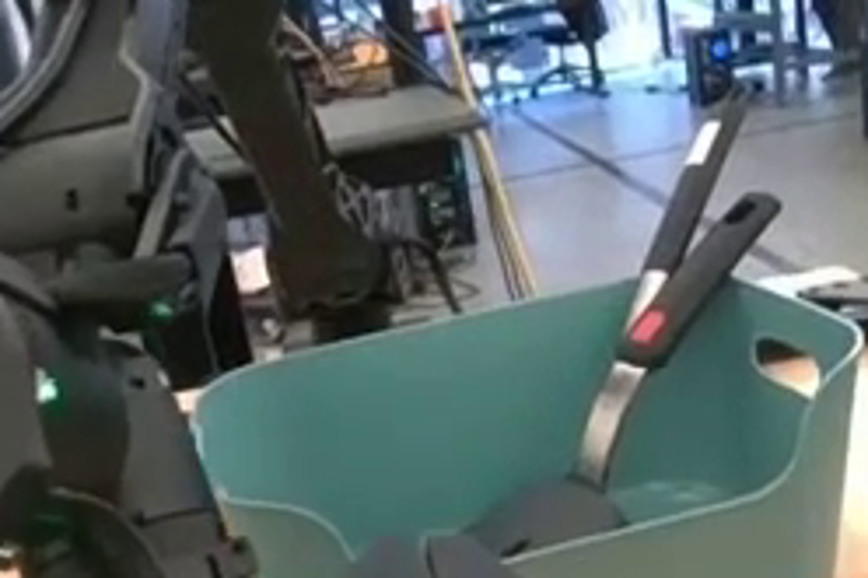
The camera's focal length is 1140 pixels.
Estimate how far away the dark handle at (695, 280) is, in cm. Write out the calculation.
Physical size ≈ 11.2 cm
Opposite edges: (631, 363), (762, 194)
Apparent size = √((762 - 631)² + (363 - 194)²) = 214 px
Depth = focal length × physical size / apparent size = 1140 × 11.2 / 214 = 59.7 cm
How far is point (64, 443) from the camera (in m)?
0.246
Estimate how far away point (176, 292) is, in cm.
29.5
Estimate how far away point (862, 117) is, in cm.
505.6
